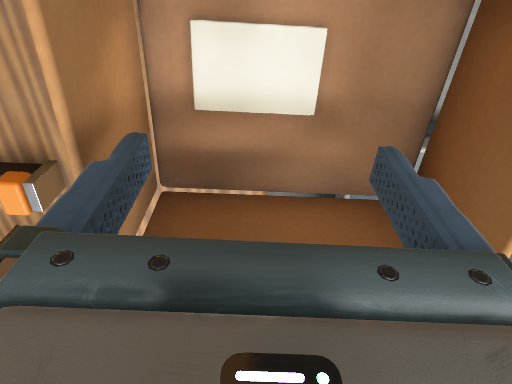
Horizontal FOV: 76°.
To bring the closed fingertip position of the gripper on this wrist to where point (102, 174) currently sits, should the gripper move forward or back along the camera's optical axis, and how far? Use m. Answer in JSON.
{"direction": "back", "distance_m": 0.041}

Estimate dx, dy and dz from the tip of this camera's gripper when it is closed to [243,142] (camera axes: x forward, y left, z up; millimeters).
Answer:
(99, 13, 22)

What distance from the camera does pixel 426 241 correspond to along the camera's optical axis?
0.112 m

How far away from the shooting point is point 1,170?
18.52 inches

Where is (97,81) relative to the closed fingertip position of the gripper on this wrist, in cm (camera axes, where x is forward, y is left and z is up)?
(-0.1, 8.2, 3.7)

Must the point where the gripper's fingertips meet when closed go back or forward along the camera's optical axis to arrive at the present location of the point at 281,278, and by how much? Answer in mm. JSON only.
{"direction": "back", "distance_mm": 94}

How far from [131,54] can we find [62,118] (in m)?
0.090

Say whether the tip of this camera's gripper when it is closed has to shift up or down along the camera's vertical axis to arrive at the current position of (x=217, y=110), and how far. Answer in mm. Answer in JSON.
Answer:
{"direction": "up", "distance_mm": 43}

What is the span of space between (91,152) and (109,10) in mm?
78

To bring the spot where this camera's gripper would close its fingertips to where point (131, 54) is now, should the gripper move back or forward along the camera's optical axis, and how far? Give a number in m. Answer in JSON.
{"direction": "forward", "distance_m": 0.044}

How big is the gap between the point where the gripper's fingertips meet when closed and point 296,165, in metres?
0.115

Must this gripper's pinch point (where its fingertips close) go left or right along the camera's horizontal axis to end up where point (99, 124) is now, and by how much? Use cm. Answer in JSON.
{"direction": "left", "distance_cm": 8.3}

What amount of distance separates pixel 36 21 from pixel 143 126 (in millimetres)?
121

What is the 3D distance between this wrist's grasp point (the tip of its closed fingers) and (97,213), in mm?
82

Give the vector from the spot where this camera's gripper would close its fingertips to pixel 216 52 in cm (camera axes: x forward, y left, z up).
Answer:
(5.7, 3.0, 7.7)

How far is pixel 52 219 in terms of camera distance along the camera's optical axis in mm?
100

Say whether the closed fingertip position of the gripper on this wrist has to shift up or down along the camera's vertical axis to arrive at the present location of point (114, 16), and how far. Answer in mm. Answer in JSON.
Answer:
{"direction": "up", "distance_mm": 79}

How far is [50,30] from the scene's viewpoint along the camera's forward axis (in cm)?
12.2

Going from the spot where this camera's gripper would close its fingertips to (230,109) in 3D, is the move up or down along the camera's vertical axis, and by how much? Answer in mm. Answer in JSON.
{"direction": "up", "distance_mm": 44}

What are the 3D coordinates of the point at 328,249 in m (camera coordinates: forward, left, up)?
(0.078, -0.017, -0.014)
